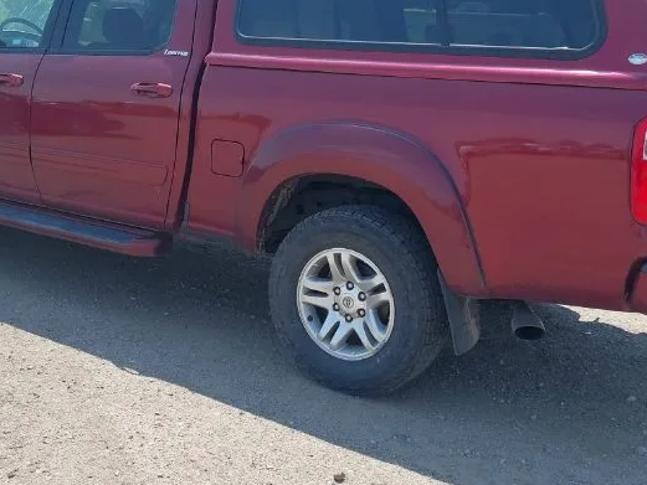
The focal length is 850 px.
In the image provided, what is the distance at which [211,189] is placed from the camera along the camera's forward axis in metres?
4.29

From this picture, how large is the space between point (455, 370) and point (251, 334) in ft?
3.70

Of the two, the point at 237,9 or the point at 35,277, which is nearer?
the point at 237,9

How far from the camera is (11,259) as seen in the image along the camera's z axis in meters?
5.80

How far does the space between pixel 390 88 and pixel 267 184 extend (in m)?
0.77

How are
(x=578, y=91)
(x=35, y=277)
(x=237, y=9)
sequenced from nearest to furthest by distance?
(x=578, y=91) < (x=237, y=9) < (x=35, y=277)

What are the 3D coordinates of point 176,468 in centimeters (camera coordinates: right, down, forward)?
(-56, 86, 332)

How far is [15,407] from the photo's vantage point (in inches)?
147

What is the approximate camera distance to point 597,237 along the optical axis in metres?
3.29

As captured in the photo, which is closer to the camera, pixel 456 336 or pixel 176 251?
pixel 456 336

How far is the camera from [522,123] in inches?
131

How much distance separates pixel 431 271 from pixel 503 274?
1.17 ft

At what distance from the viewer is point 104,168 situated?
15.2 ft

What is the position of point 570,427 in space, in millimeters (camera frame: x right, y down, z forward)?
(1087, 811, 3787)

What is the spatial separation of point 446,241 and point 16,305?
2689 mm

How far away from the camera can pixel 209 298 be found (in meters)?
5.23

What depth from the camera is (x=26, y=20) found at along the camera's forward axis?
16.8 ft

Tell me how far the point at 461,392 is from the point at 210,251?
8.51 ft

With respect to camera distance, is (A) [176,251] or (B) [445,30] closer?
(B) [445,30]

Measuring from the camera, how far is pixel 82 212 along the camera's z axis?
4883 mm

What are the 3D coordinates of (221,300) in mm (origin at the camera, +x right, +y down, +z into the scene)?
(-617, 352, 5196)

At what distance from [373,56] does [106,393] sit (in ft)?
6.39

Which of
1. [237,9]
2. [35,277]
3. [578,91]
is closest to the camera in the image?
[578,91]
